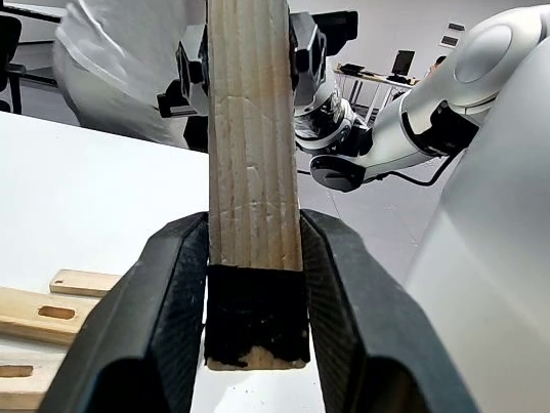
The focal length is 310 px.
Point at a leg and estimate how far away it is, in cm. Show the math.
Location: (250, 137)
Opposite edges: (209, 152), (294, 152)
Span in pixels = 294 - 209 = 85 px
True span ≈ 2.7 cm
Distance = focal length · true span / span in pixels = 310 · 2.7 / 85 = 9.8 cm
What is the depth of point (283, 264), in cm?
9.1
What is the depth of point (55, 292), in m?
0.307
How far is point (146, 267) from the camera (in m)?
0.066
